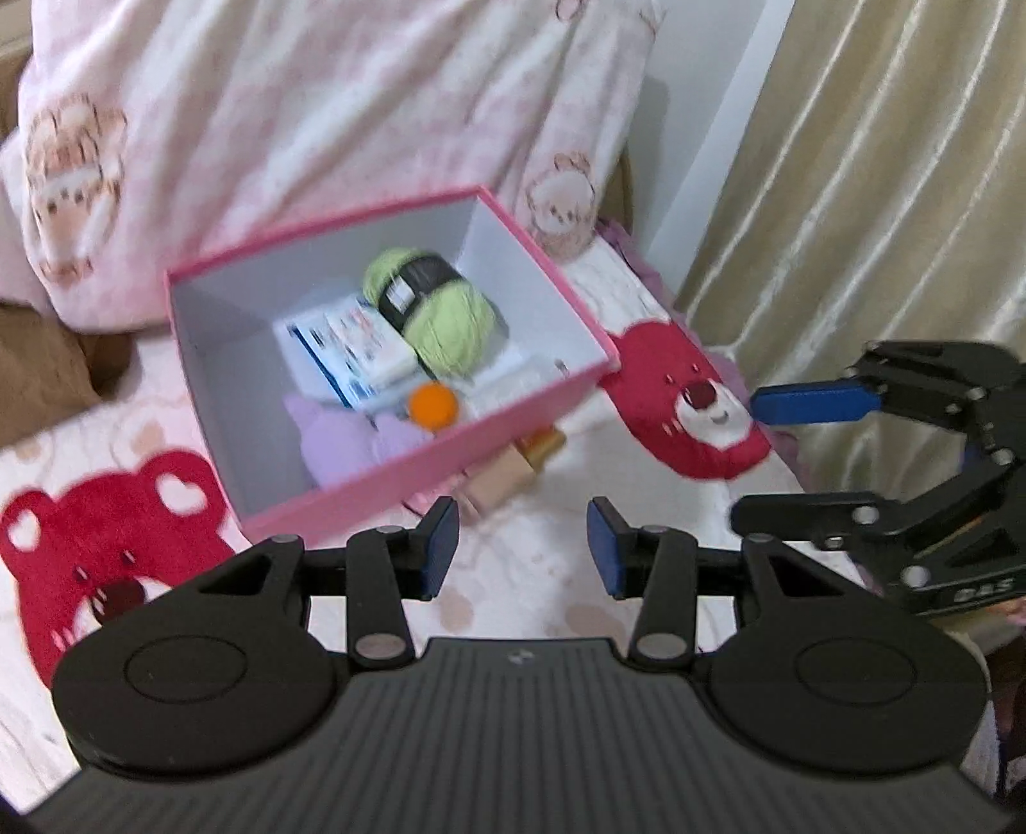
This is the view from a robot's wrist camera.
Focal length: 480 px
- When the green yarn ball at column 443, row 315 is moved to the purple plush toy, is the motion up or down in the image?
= down
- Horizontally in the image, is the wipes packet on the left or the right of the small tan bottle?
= left
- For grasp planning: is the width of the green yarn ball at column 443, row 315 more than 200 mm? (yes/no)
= No
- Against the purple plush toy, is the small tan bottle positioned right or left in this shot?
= right
